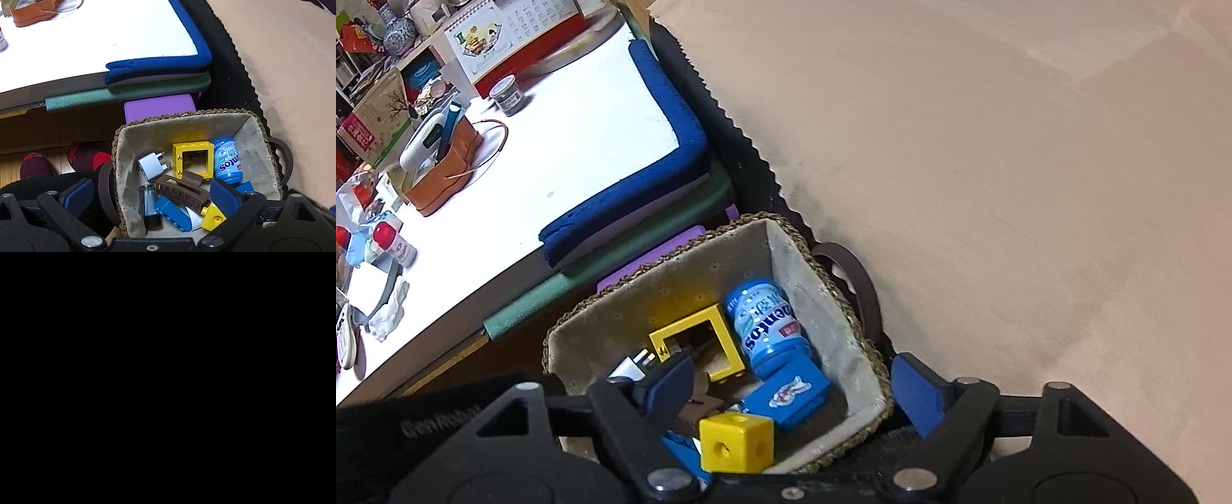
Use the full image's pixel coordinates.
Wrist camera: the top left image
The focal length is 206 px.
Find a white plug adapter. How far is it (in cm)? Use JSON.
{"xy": [151, 167], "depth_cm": 30.5}
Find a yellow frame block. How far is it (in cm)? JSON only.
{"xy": [192, 159], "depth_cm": 32.7}
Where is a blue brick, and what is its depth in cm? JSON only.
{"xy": [173, 211], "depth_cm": 26.7}
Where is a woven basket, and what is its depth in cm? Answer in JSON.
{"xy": [265, 130], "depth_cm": 28.5}
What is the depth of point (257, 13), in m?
0.36
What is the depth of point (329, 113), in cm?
24.3
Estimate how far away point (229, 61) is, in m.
0.35
